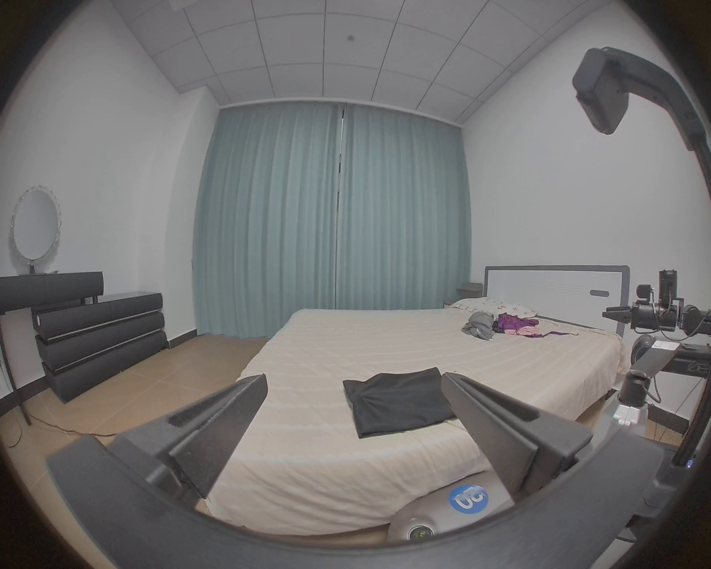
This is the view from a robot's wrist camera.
Question: Quick one: depth of the surface at [517, 356]? Measure in feet.
Answer: 2.1 ft from the camera.

Question: i need the depth for the surface at [334, 270]
Measure in feet.
Answer: Approximately 6.5 ft.

Question: Please estimate how far the surface at [517, 356] lies from the surface at [340, 392]. Measure in feet.
Answer: Roughly 2.5 ft in a straight line.

Question: Say the depth of the surface at [457, 231]. Measure in feet.
Answer: Looks like 7.0 ft.

Question: Quick one: the surface at [279, 177] nearer the lens than the surface at [340, 392]? Answer yes or no.
Answer: No

Question: Does the camera see the surface at [242, 177] at a greater distance than the surface at [451, 349]? Answer yes or no.
Answer: Yes

